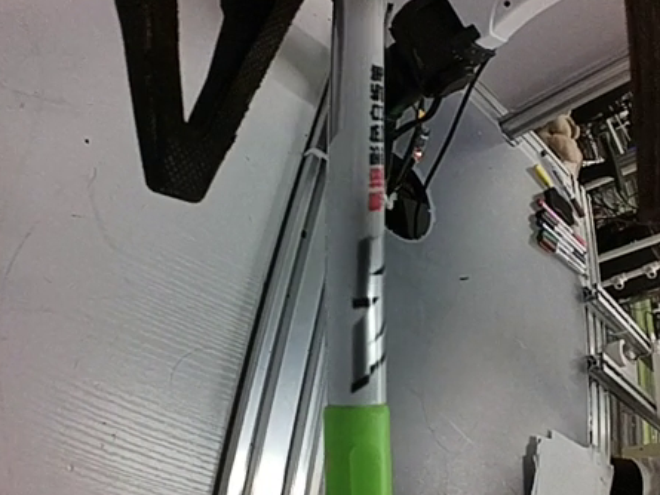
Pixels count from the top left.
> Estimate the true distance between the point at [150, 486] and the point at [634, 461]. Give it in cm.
about 92.7 centimeters
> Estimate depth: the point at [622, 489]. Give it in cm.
about 77.2 centimeters
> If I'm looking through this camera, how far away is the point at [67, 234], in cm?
about 29.3 centimeters
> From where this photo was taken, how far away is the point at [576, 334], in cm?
about 66.4 centimeters
